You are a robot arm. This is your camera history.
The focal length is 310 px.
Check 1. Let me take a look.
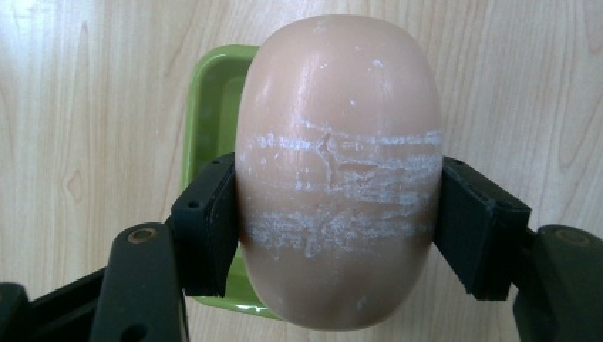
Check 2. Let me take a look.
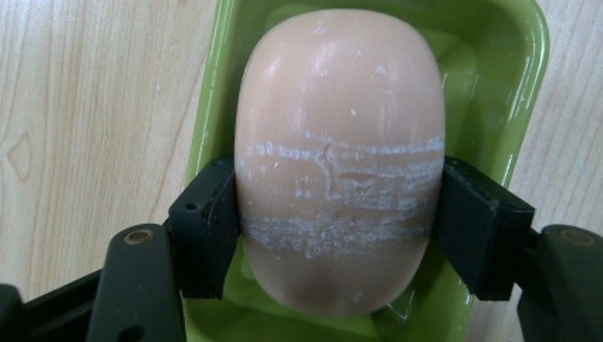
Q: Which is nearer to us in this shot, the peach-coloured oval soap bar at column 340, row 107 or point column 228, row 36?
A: The peach-coloured oval soap bar at column 340, row 107.
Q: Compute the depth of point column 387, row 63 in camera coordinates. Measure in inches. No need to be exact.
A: About 3 inches.
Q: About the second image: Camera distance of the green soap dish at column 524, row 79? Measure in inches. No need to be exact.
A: About 3 inches.
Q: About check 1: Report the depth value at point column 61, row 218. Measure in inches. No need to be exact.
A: About 8 inches.
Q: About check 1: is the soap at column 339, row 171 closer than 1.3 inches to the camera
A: No.
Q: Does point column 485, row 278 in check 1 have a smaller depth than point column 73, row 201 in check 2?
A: Yes.
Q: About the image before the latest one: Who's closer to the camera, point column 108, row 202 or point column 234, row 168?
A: Point column 234, row 168.
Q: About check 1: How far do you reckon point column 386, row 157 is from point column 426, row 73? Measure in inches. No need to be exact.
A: About 1 inch.
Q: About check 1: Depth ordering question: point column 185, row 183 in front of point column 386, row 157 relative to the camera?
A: No.
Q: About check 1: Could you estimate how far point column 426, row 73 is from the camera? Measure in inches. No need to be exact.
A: About 3 inches.
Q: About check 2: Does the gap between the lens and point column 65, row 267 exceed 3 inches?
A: Yes.
